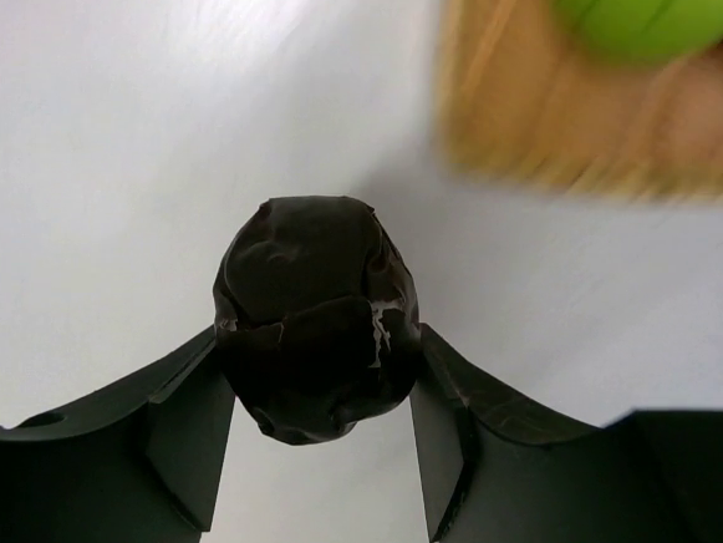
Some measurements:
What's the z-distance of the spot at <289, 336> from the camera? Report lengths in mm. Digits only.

103

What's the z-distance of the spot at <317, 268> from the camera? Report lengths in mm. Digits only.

109

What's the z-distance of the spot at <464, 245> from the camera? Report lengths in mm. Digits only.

251

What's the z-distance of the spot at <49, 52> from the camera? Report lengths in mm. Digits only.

214

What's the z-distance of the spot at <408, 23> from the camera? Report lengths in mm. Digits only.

209

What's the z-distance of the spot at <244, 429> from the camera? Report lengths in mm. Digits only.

303

